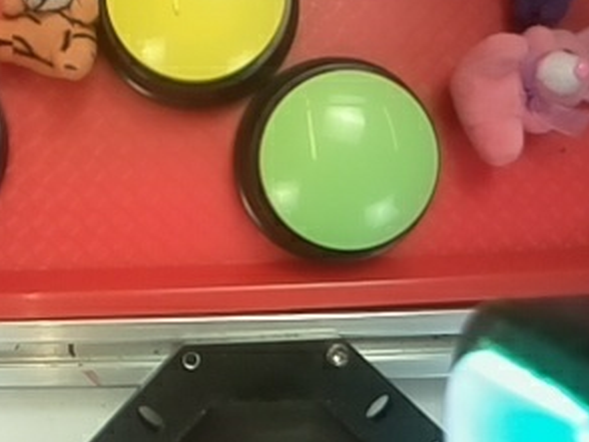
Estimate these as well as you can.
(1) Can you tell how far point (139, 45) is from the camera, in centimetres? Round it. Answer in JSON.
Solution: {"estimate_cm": 26}
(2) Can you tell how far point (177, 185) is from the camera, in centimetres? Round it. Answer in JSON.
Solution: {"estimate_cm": 29}
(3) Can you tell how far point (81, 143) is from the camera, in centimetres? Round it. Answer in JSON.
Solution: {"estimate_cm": 29}
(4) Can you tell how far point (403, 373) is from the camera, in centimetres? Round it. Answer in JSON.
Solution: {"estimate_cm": 30}
